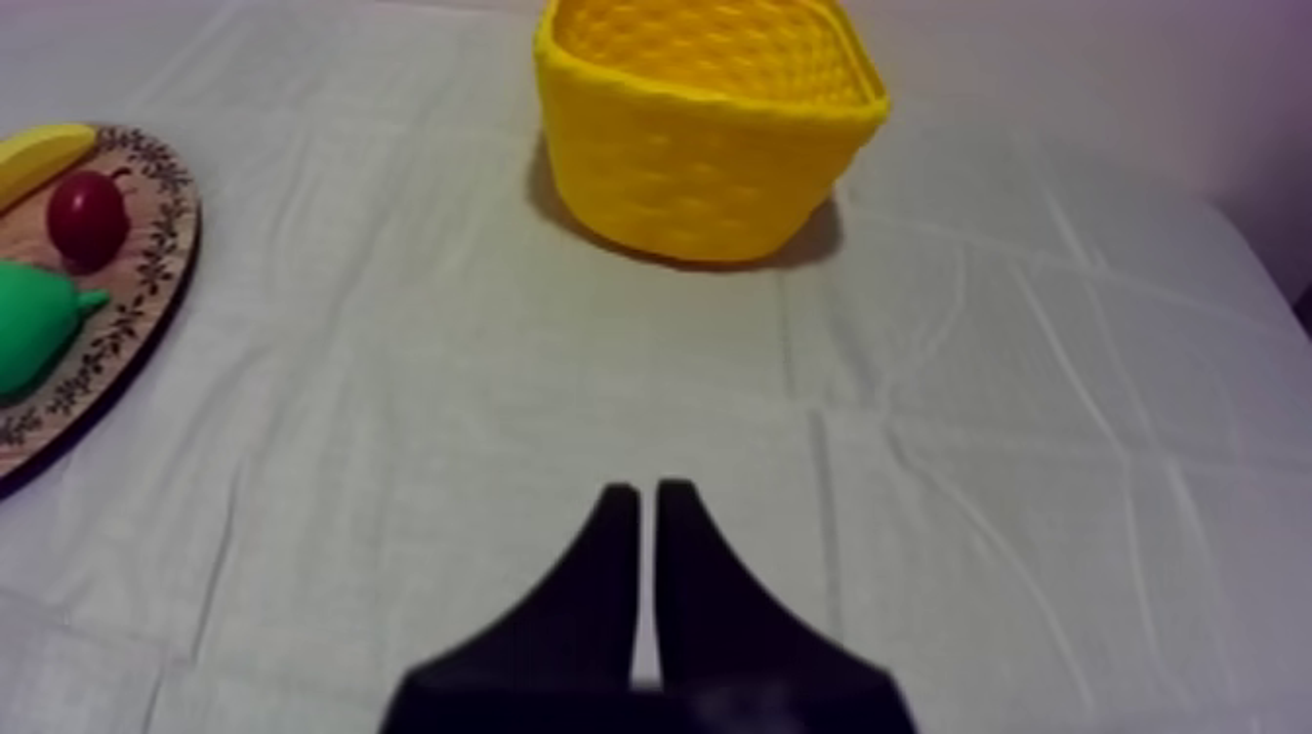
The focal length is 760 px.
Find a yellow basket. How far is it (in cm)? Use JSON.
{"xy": [717, 98], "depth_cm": 31.2}
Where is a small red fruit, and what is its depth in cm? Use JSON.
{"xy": [88, 225], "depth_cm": 29.6}
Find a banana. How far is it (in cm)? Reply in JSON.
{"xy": [47, 147], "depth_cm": 33.1}
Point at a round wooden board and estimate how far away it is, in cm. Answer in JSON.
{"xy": [143, 278], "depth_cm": 30.8}
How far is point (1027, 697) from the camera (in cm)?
26.6
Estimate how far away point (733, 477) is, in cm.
31.4
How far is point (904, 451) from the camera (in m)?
0.341
